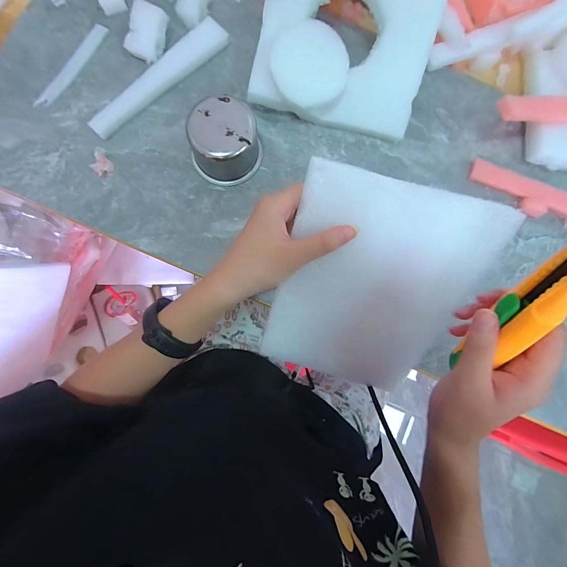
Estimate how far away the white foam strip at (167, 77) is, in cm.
32.3
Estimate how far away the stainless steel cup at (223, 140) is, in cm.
30.8
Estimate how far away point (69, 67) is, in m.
0.33
